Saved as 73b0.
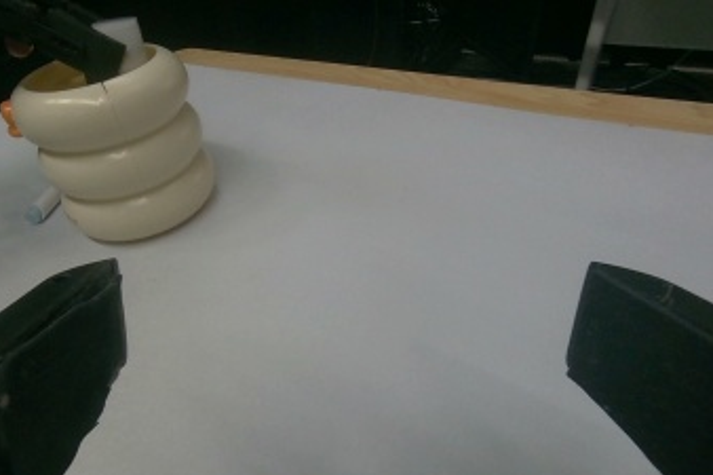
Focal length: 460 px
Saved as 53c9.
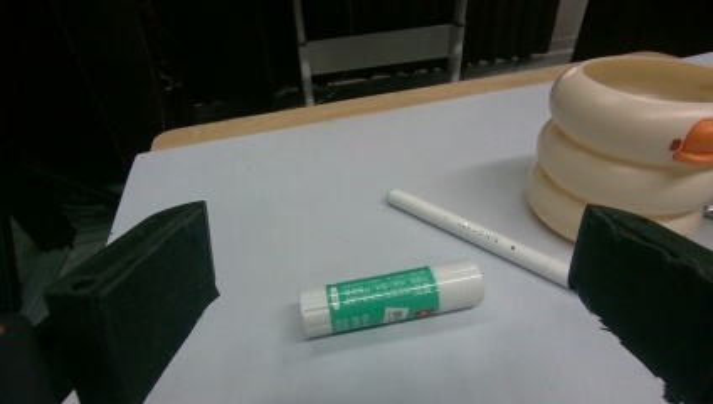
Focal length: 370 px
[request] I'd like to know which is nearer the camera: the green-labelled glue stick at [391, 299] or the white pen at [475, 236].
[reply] The green-labelled glue stick.
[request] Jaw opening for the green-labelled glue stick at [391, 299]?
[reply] ~2.5 cm.
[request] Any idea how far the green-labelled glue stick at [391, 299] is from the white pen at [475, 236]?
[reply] ~8.4 cm.
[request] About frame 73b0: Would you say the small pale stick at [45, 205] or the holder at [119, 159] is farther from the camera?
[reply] The small pale stick.
